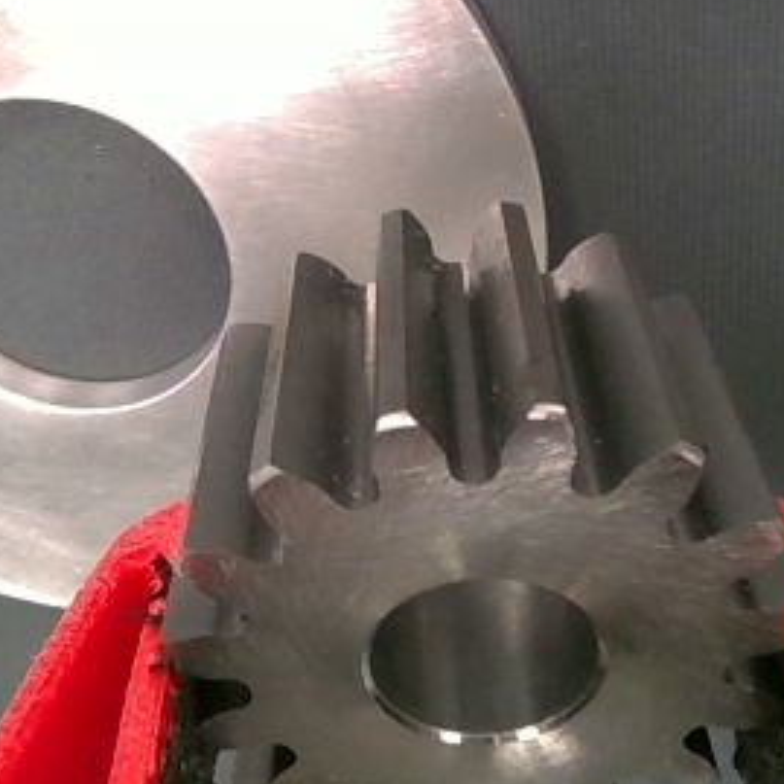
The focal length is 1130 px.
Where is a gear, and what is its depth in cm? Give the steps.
Position in the image: (485, 546)
Edges: (176, 657), (737, 419)
Apparent span = √((737 − 176)² + (657 − 419)²) = 609 px
Physical span ≈ 4.0 cm
Depth = focal length × physical span ÷ apparent span = 1130 × 4.0 ÷ 609 = 7.4 cm
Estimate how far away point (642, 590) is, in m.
0.071
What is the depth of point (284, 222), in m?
0.149
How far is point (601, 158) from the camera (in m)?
0.147
